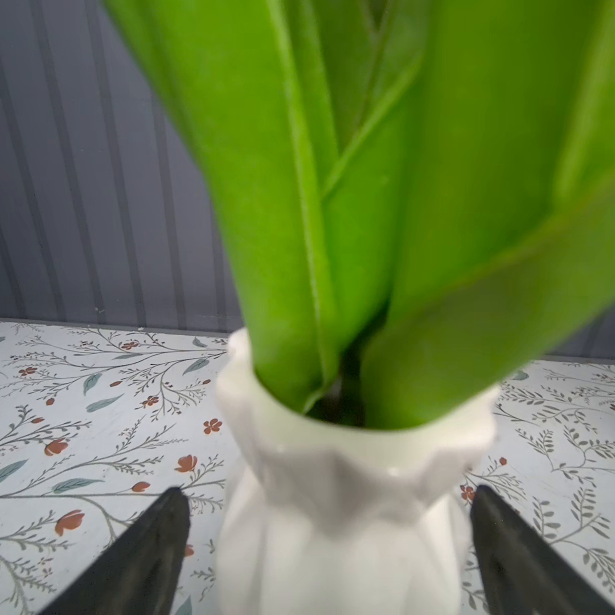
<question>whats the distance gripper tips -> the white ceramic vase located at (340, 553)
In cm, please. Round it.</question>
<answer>4 centimeters</answer>
